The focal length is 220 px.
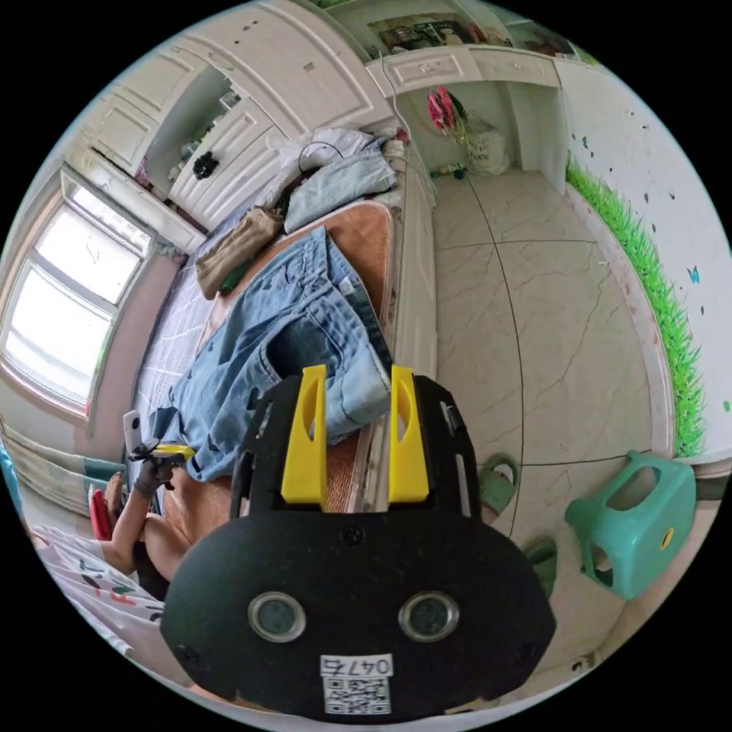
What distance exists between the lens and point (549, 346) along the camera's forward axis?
2.030ft

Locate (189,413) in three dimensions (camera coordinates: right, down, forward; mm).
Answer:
(-520, 116, 493)

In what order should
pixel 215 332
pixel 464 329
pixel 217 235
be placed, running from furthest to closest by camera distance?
1. pixel 217 235
2. pixel 464 329
3. pixel 215 332

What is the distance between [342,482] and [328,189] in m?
0.764

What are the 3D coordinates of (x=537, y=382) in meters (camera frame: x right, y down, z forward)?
(0.586, 0.031, 0.611)

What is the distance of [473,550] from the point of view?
0.133ft

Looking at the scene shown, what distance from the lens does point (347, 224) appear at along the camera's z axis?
17.12 inches

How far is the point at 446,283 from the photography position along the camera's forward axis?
879 mm

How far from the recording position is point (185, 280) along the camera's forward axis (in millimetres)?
1343

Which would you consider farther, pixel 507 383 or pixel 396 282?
pixel 507 383

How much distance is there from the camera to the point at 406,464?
0.069 m

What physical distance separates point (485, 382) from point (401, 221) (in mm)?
579

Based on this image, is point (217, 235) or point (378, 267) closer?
point (378, 267)

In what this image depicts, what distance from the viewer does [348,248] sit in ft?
1.321

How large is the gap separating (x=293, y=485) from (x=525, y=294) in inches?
39.00

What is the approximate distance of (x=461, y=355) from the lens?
763 mm

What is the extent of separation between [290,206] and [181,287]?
4.896 ft

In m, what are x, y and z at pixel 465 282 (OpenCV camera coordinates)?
(0.423, -0.397, 0.839)

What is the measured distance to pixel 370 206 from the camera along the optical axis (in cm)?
41.9

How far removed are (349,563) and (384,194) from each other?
2.182ft

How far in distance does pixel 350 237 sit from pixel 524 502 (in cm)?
90.0

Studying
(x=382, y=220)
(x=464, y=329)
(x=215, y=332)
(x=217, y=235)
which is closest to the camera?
(x=382, y=220)

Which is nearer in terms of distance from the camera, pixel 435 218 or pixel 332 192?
pixel 332 192
